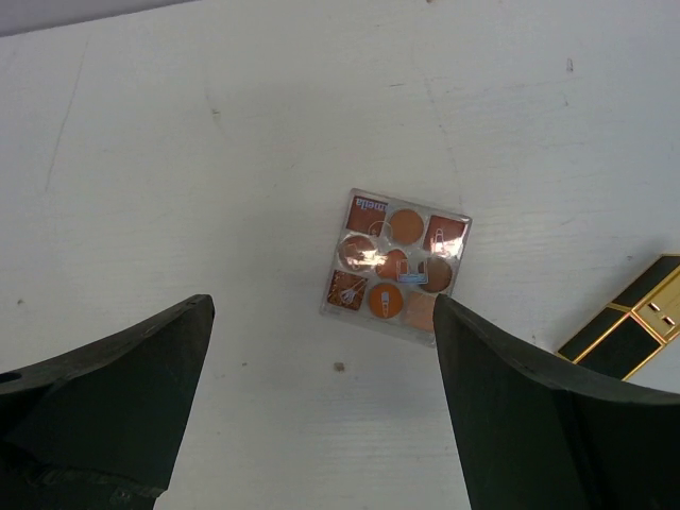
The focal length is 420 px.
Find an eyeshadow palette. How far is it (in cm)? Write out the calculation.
Position in the image: (397, 254)
Endpoints: (376, 328), (412, 203)
Apparent size = √((412 − 376)² + (328 − 203)²) = 130 px
Actual size ≈ 6.9 cm
Depth = focal length × actual size / apparent size = 420 × 6.9 / 130 = 22.3 cm
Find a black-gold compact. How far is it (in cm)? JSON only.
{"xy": [633, 328], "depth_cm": 18.9}
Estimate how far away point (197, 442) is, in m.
0.245
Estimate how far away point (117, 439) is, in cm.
8.8
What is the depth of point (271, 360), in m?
0.236
